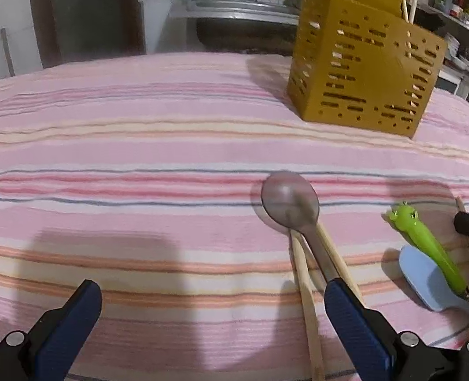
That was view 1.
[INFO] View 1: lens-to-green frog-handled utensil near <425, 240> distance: 15.2 cm
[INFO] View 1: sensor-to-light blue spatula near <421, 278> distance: 13.3 cm
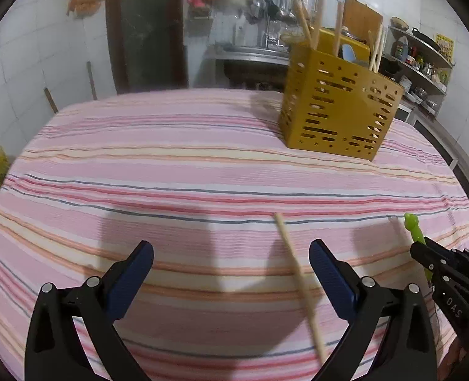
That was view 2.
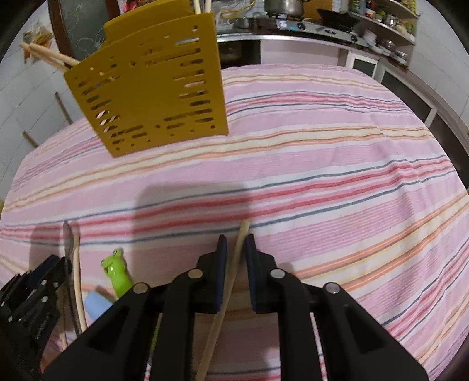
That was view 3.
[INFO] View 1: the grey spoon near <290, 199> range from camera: 17.7 cm
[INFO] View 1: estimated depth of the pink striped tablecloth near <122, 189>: 16.8 cm
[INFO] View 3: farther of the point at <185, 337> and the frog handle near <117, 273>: the frog handle near <117, 273>
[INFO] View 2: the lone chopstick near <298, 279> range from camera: 12.6 cm
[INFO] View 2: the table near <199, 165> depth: 19.7 cm
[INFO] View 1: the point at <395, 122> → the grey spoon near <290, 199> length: 18.9 cm
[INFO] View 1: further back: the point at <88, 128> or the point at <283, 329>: the point at <88, 128>
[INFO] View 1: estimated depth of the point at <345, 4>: 17.6 cm
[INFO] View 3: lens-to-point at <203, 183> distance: 15.1 cm
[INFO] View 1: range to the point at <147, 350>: 10.2 cm
